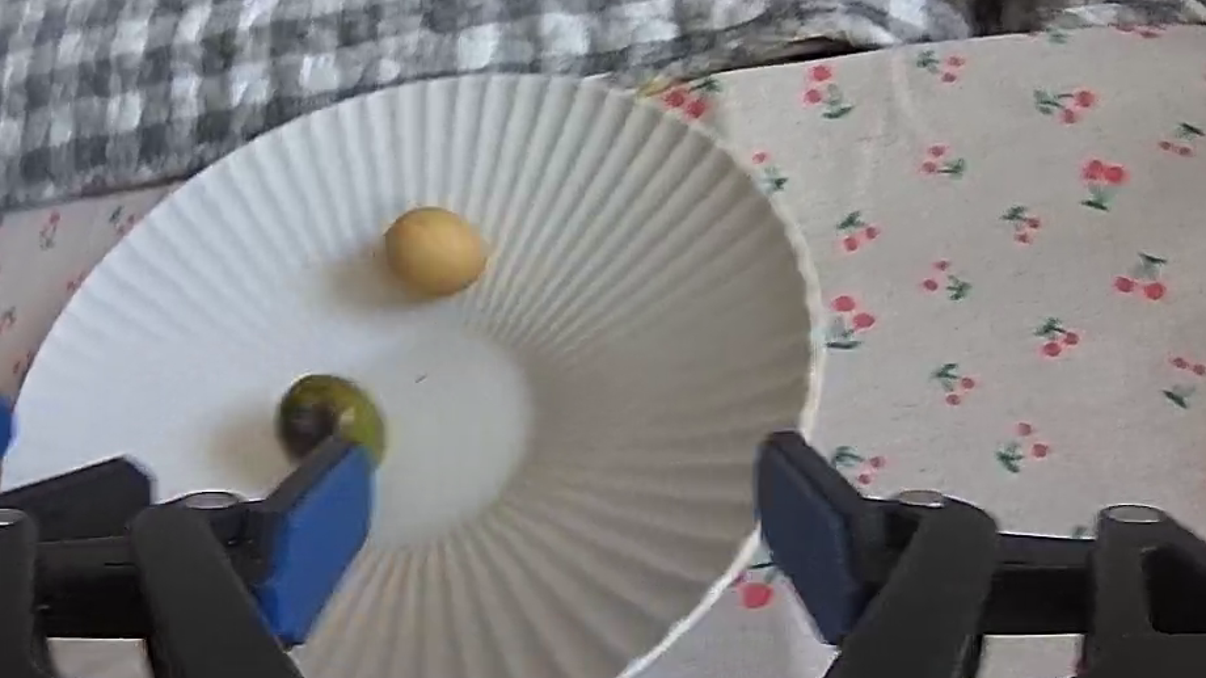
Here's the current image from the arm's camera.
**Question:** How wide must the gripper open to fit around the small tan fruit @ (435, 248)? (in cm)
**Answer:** 3.0 cm

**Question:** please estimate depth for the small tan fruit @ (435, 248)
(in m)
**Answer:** 0.279 m

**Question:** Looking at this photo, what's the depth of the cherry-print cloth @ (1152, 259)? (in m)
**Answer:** 0.237 m

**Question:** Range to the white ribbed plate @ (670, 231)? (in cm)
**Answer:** 25.9 cm

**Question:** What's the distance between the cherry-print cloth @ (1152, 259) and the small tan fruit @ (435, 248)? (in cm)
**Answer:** 20.5 cm

